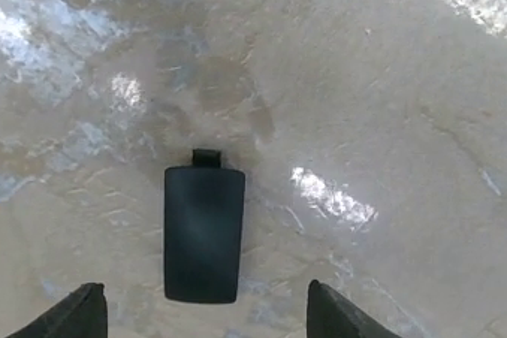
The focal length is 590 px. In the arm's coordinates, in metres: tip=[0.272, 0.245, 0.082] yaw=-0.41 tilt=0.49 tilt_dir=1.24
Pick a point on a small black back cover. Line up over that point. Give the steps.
Small black back cover: pixel (204, 192)
Spot straight below the gripper: (213, 216)
Error right in the picture ≈ -0.004 m
Error up in the picture ≈ 0.008 m
Picture right, in the arm's axes = (cos(yaw), sin(yaw)) = (cos(-0.41), sin(-0.41)) = (0.917, -0.399)
Picture up, in the arm's axes = (-sin(yaw), cos(yaw)) = (0.399, 0.917)
Move = error right × picture right + error up × picture up = -0.004 × (0.917, -0.399) + 0.008 × (0.399, 0.917) = (0.000, 0.009) m
Target = tip + move = (0.272, 0.245) + (0.000, 0.009) = (0.272, 0.254) m
Length of the move = √(0.000² + 0.009²) = 0.009 m
Lined up before moving (within 0.02 m)? 0.009 < 0.02, so yes
